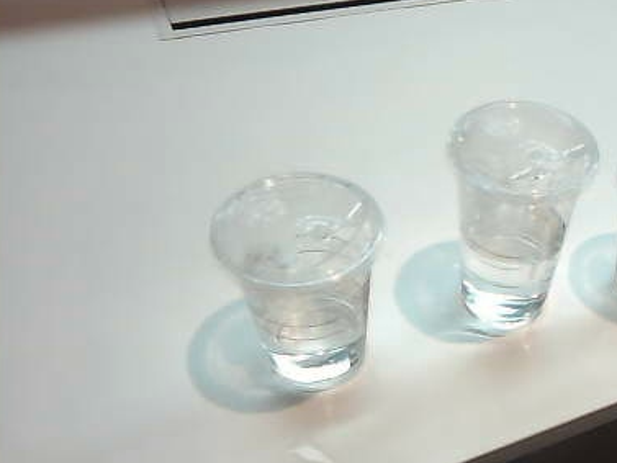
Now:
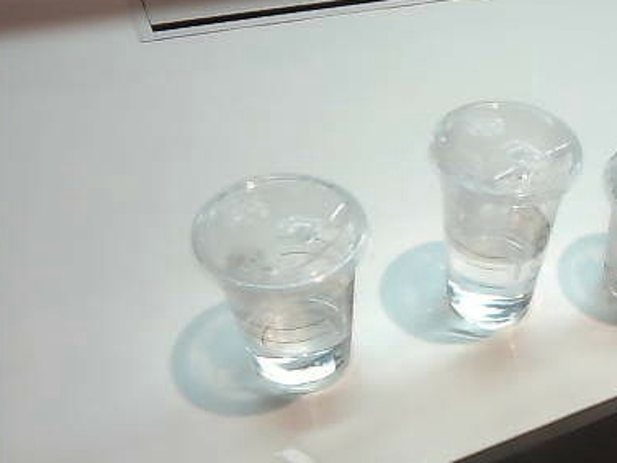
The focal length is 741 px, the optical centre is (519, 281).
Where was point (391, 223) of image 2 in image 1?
[406, 222]
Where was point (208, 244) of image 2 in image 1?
[226, 242]
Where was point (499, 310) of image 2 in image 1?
[513, 309]
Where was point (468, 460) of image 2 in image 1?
[481, 459]
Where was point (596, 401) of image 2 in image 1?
[609, 402]
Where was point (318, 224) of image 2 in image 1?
[335, 223]
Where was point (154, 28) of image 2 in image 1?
[174, 26]
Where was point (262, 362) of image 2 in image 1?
[278, 359]
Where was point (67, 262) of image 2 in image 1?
[86, 258]
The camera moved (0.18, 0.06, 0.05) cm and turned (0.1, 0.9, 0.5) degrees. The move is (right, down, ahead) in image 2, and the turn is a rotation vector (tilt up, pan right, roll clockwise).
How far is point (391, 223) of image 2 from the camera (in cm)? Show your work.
Match in image 1: (406, 222)
Lens distortion: small
Corrected for the turn = (406, 222) rotated by (-0.1, -0.9, -0.5) degrees = (394, 224)
Disparity in x = 394 - 391 = 3 px, too small to triangulate
Estimated depth ≈ 61.7 cm
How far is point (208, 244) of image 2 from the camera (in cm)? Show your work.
Match in image 1: (226, 242)
Lens distortion: small
Corrected for the turn = (226, 242) rotated by (-0.1, -0.9, -0.5) degrees = (212, 246)
Disparity in x = 212 - 208 = 4 px, too small to triangulate
Estimated depth ≈ 41.5 cm
